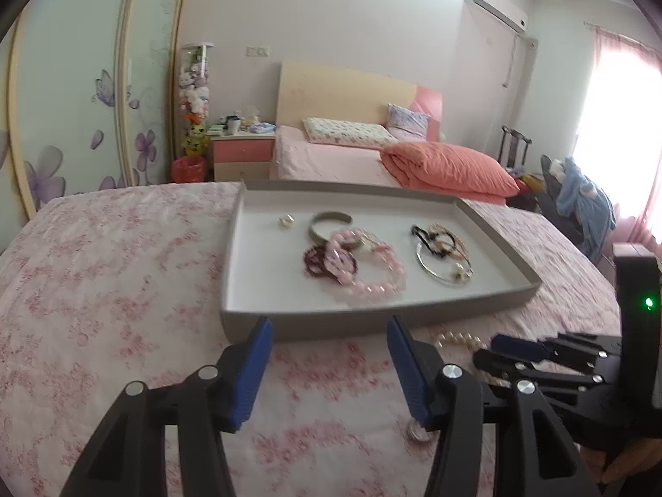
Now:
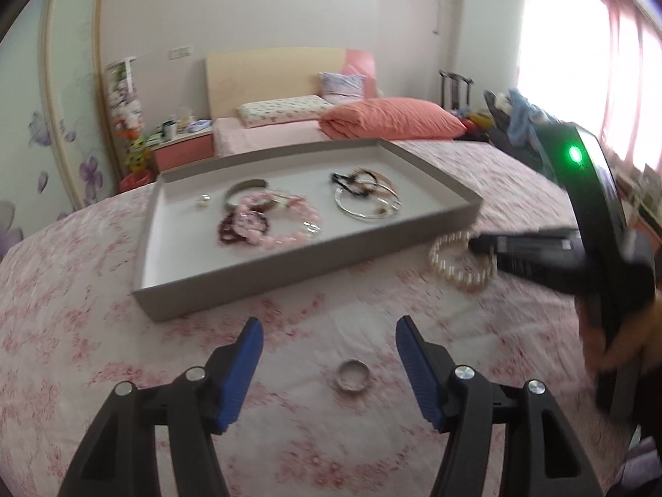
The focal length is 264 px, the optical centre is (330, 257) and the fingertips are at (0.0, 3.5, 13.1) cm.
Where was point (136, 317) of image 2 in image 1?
[205, 329]
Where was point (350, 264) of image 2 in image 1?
[428, 324]
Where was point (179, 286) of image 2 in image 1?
[272, 317]
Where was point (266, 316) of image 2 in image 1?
[351, 360]
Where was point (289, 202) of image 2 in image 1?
[375, 248]
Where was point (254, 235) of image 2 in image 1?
[346, 277]
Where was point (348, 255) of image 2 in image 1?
[428, 316]
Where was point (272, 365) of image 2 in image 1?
[352, 408]
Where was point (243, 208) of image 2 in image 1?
[335, 244]
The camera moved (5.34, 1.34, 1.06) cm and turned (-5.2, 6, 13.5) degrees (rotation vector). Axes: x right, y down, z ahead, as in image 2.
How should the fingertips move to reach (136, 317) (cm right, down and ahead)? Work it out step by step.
Same point in image 1: (205, 329)
Lens distortion: too large to triangulate
Depth by eye ~ 15.7 cm
Right of the camera ~ -14.8 cm
Down from the camera ~ 4.6 cm
From the fingertips = (right, down, depth) - fingertips = (-14.8, 4.6, 15.7) - (0.0, 3.5, 13.1) = (-14.8, 1.1, 2.6) cm
Would closing now pinch that exact spot? no
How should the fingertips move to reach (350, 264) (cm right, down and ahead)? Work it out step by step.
Same point in image 1: (428, 324)
Lens distortion: too large to triangulate
Depth by eye ~ 20.4 cm
Right of the camera = (x - centre x) * depth / focal length = (350 - 330) * 20.4 / 264 = 1.5 cm
Down from the camera = (y - centre y) * depth / focal length = (264 - 257) * 20.4 / 264 = 0.5 cm
From the fingertips = (right, down, depth) - fingertips = (1.5, 0.5, 20.4) - (0.0, 3.5, 13.1) = (1.5, -3.0, 7.3) cm
Would closing now pinch that exact spot? no
